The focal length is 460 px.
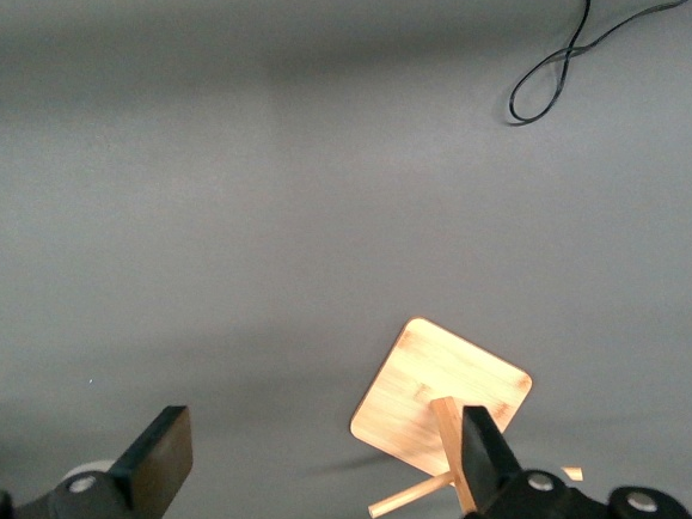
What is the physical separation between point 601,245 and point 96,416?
62.4cm

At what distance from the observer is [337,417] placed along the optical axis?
54.9 centimetres

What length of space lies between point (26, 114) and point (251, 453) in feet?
1.527

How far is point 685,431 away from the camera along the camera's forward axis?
0.540 meters

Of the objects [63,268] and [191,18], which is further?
[63,268]

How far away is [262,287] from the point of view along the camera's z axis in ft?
1.733

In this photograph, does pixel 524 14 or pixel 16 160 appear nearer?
pixel 524 14

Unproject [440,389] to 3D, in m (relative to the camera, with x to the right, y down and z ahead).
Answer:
(0.108, 0.148, 0.528)

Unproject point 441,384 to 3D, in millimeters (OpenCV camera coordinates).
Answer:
(109, 143, 527)

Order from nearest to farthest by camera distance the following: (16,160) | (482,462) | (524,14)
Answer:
(482,462)
(524,14)
(16,160)

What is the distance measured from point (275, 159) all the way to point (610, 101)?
365 mm

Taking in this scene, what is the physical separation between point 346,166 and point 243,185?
116mm

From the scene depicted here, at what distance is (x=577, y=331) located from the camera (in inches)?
20.69

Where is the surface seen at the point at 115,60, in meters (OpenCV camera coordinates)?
(-0.250, -0.216, 0.497)

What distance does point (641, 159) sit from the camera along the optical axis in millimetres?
497

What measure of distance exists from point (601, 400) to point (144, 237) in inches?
22.12

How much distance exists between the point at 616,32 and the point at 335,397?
502mm

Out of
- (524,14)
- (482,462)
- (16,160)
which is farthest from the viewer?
(16,160)

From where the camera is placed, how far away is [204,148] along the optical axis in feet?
1.666

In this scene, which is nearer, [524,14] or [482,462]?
[482,462]

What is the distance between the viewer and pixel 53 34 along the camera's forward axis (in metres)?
0.495

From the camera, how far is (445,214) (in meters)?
0.511

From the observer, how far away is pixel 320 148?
504 millimetres
